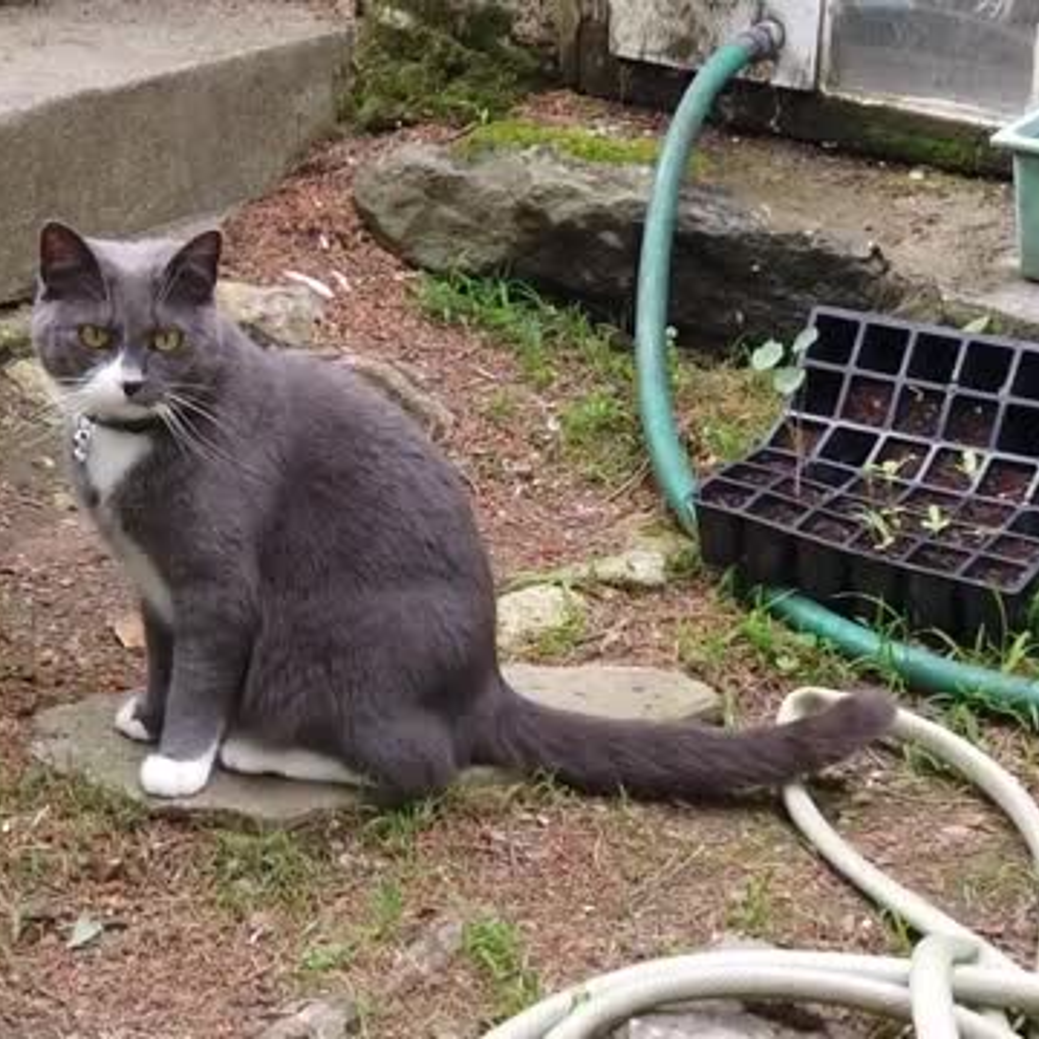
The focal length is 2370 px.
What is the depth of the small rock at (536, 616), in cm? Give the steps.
Edge pixels: (497, 639), (586, 602)
True size ~ 14.6 cm
Apparent size = sqrt((586 - 497)**2 + (639 - 602)**2) = 96 px
Distance = focal length * true size / apparent size = 2370 * 14.6 / 96 = 360.4 cm
